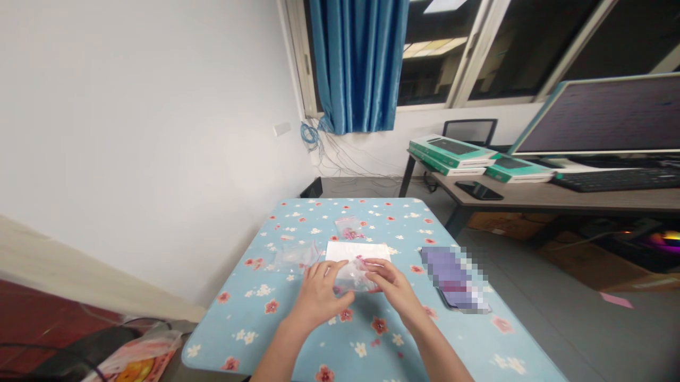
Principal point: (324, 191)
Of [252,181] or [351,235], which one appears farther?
[252,181]

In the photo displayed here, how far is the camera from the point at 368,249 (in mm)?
474

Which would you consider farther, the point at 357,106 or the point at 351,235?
the point at 357,106

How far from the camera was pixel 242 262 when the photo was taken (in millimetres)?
474

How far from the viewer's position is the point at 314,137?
6.296 feet

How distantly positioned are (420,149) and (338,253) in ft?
3.104

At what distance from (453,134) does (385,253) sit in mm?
2146

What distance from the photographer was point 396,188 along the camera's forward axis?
1982 millimetres

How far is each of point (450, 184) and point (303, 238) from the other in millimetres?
636

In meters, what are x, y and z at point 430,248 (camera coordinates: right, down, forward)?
(0.282, 0.201, 0.451)

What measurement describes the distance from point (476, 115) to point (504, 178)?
1.606 metres

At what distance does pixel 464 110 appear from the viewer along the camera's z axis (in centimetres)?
174.9

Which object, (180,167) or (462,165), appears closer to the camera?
(180,167)

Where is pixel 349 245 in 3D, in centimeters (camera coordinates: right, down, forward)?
(7.2, 20.5, 49.2)

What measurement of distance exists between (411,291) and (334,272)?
130mm

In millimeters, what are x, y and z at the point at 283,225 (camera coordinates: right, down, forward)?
(-146, 156, 604)

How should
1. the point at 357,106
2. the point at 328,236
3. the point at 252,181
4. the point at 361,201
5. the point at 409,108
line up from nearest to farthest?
the point at 328,236, the point at 361,201, the point at 252,181, the point at 357,106, the point at 409,108

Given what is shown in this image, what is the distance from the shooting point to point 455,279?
366 millimetres

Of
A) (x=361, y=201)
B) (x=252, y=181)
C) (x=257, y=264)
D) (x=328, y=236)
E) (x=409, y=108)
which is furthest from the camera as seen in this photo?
(x=409, y=108)

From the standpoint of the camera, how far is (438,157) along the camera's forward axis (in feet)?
2.745

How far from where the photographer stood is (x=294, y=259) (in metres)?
0.451

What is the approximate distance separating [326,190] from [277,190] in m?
0.978

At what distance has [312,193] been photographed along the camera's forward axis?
59.12 inches
